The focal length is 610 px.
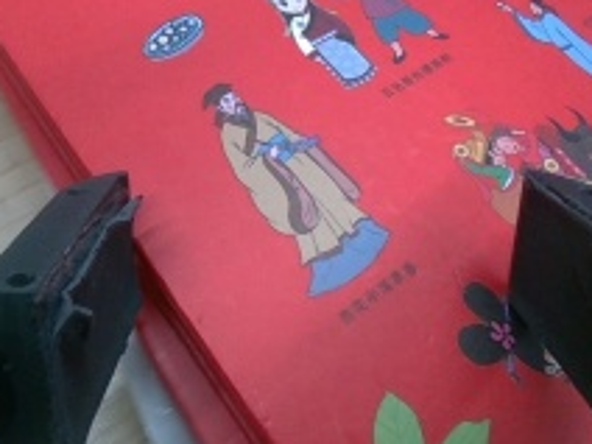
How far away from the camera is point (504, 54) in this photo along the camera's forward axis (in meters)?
0.124

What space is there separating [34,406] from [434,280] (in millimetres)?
59

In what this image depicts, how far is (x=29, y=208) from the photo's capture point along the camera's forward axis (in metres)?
0.137

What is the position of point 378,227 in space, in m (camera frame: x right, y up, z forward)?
(0.013, -0.001, 0.098)

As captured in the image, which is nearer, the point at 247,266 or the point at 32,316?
the point at 32,316

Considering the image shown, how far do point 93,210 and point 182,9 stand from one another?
0.054 meters

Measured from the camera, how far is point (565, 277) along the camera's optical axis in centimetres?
8.2

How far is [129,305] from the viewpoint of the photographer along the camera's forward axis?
8.9 centimetres

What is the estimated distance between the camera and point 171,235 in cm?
9.3

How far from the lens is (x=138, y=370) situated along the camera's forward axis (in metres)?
0.117

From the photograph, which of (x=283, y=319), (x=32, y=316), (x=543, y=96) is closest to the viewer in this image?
(x=32, y=316)

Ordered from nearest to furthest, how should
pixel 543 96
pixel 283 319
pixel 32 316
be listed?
pixel 32 316 → pixel 283 319 → pixel 543 96

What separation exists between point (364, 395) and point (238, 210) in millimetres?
33

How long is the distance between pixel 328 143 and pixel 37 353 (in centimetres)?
5.9

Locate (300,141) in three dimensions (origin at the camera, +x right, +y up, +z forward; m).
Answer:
(0.001, 0.014, 0.103)

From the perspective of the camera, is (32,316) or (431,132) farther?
(431,132)

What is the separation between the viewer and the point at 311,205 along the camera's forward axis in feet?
0.321

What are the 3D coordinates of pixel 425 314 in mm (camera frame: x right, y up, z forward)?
(19, -14, 93)

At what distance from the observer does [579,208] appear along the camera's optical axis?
3.17 inches

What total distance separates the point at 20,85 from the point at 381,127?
67 millimetres

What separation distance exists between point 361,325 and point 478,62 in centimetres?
6.2

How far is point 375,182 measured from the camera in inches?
4.00

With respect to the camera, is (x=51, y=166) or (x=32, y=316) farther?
(x=51, y=166)
